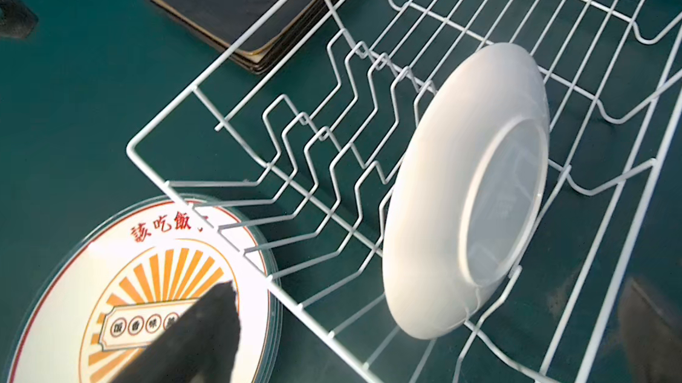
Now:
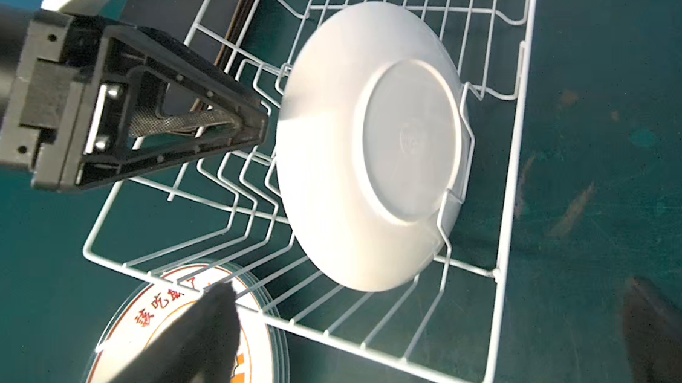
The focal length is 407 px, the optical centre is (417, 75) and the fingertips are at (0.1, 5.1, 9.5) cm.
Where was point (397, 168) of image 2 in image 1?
[484, 223]
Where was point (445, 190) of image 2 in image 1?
[511, 264]
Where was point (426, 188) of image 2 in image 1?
[492, 253]
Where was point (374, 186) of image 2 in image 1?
[467, 236]
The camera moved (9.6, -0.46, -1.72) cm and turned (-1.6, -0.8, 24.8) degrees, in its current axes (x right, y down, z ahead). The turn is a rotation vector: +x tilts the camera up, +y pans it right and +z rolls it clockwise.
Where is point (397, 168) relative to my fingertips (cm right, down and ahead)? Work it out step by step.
Match in image 1: (484, 223)
Lens distortion: small
Corrected for the turn = (484, 223) rotated by (1.6, 0.8, -24.8) degrees = (542, 169)
Shift in x = 542 - 397 = 145 px
Pixels from centre = 542 - 417 = 125 px
Depth = (focal length * move right - pixels from centre * move ahead) / shift = (407 * 9.6 - 125 * (-1.72)) / 145 = (3907.2 - (-215)) / 145 = 4122.2 / 145 = 28.4 cm
Right of the camera: about -1.4 cm
Down from the camera: about 6.0 cm
Offset = (right, down, depth) - fingertips = (-1.4, 6.0, 28.4) - (0.1, 5.1, 9.5) = (-1.5, 0.9, 18.9) cm
Would the fingertips close on that exact spot? no
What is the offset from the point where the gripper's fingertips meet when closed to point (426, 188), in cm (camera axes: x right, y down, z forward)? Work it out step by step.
Match in image 1: (492, 253)
Lens distortion: small
Corrected for the turn = (492, 253) rotated by (1.6, 0.8, -24.8) degrees = (562, 192)
Shift in x = 562 - 426 = 136 px
Pixels from centre = 562 - 417 = 145 px
Depth = (focal length * move right - pixels from centre * move ahead) / shift = (407 * 9.6 - 145 * (-1.72)) / 136 = (3907.2 - (-249.4)) / 136 = 4156.6 / 136 = 30.6 cm
Right of the camera: about 0.7 cm
Down from the camera: about 7.9 cm
Offset = (right, down, depth) - fingertips = (0.7, 7.9, 30.6) - (0.1, 5.1, 9.5) = (0.6, 2.8, 21.1) cm
Would the fingertips close on that exact spot? no
